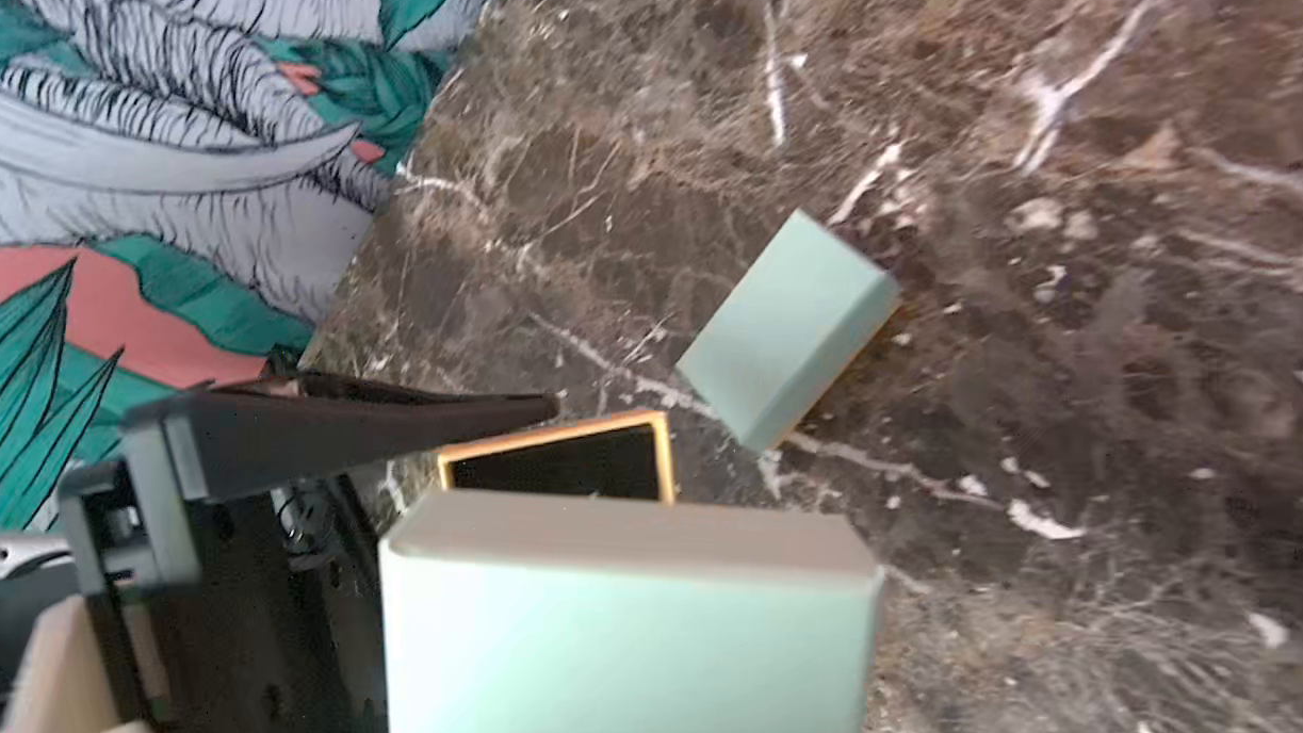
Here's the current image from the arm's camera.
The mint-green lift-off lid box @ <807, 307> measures 2.1 inches across.
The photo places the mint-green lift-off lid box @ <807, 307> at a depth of 11.0 inches.
